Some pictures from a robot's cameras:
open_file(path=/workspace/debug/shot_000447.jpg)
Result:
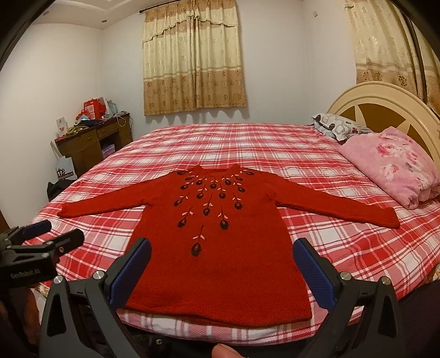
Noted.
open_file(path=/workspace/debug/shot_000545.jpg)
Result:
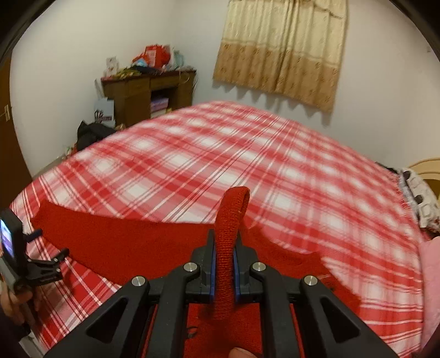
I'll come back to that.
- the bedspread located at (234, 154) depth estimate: 0.556 meters.
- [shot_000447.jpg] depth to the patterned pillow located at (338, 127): 0.902 meters.
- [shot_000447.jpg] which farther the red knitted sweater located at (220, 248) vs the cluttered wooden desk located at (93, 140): The cluttered wooden desk.
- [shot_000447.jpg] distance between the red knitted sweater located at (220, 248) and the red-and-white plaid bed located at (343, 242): 0.262 meters.
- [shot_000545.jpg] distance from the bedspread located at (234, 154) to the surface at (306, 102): 1.503 meters.
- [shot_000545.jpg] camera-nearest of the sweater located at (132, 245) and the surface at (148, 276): The surface at (148, 276).
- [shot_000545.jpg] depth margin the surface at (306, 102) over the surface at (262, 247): 1.167 meters.
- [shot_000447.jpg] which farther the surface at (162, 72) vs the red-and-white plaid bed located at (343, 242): The surface at (162, 72).
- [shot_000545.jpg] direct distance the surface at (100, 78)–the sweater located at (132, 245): 2.006 meters.
